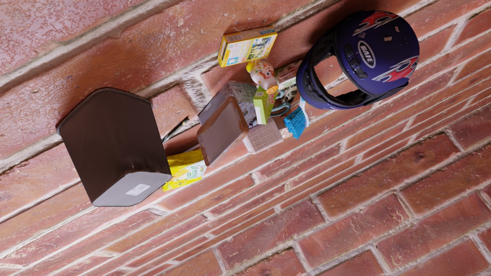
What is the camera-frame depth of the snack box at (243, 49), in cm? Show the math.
Opposite edges: (218, 52), (275, 40)
True size parallel to the image plane ≈ 14.4 cm
Size in the image = √((275 - 218)² + (52 - 40)²) = 58 px
Focal length ≈ 390 px
Distance from the camera = focal length · true size / size in the image = 390 · 14.4 / 58 = 96.8 cm
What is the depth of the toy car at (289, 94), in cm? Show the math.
Opposite edges: (294, 84), (288, 102)
True size parallel to the image plane ≈ 6.3 cm
Size in the image = √((294 - 288)² + (102 - 84)²) = 19 px
Distance from the camera = focal length · true size / size in the image = 390 · 6.3 / 19 = 129.3 cm
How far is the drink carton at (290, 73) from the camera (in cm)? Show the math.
Opposite edges: (274, 72), (302, 61)
True size parallel to the image plane ≈ 8.9 cm
Size in the image = √((302 - 274)² + (72 - 61)²) = 30 px
Distance from the camera = focal length · true size / size in the image = 390 · 8.9 / 30 = 115.7 cm
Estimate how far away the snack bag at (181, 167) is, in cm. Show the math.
Opposite edges: (162, 186), (203, 174)
True size parallel to the image plane ≈ 15.1 cm
Size in the image = √((203 - 162)² + (186 - 174)²) = 43 px
Distance from the camera = focal length · true size / size in the image = 390 · 15.1 / 43 = 137.0 cm
